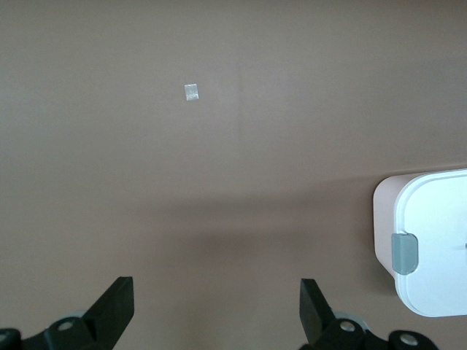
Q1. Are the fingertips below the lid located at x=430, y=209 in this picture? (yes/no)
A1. yes

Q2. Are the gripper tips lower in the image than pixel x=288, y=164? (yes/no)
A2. yes

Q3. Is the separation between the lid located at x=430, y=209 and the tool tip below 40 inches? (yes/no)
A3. yes

